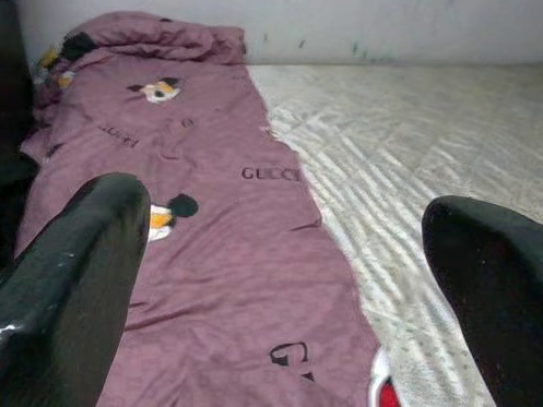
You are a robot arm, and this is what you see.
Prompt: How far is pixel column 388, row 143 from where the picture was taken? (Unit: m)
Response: 0.951 m

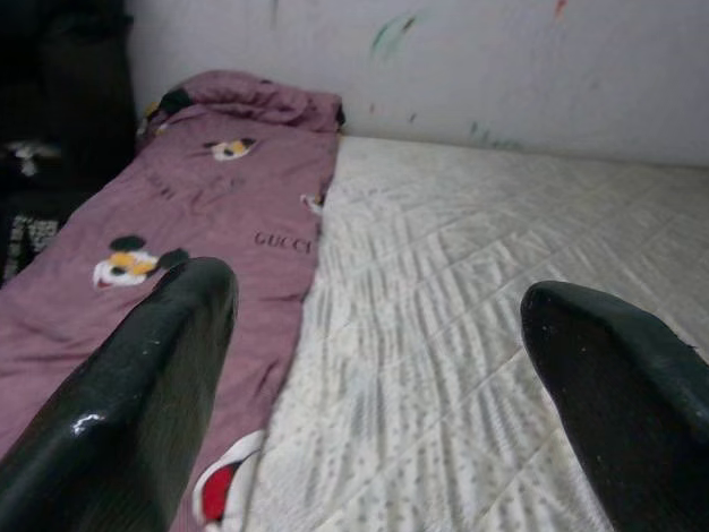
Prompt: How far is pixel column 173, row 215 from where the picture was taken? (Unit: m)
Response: 0.808 m

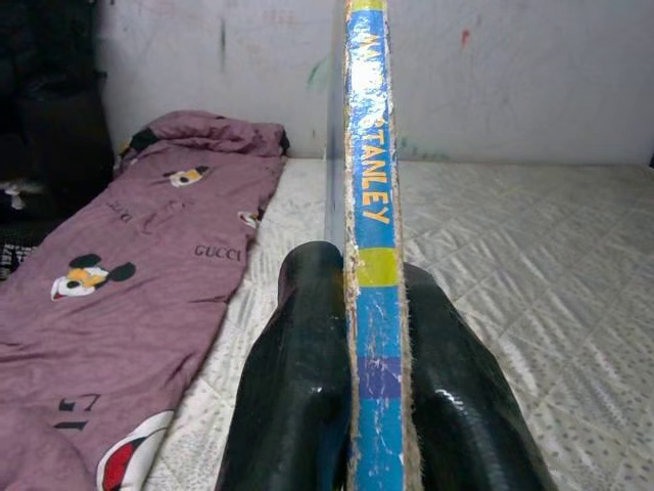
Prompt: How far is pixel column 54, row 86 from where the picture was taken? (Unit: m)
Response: 0.959 m

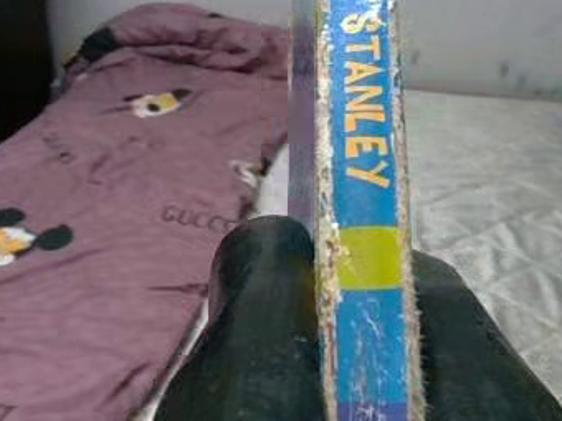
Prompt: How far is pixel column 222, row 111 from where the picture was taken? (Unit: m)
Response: 1.144 m

